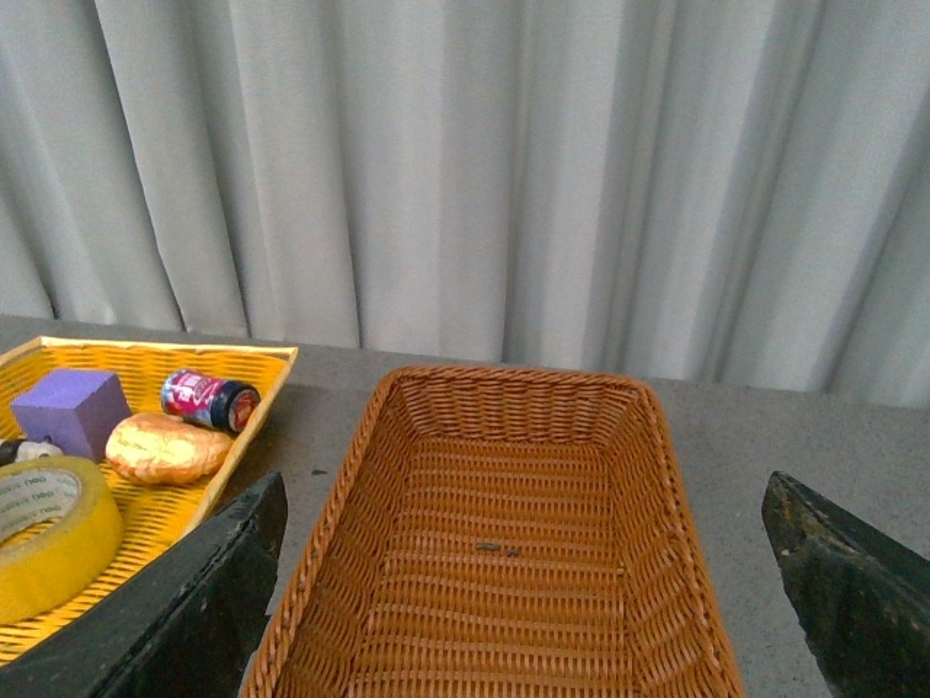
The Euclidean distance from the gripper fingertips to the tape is 16.2 inches.
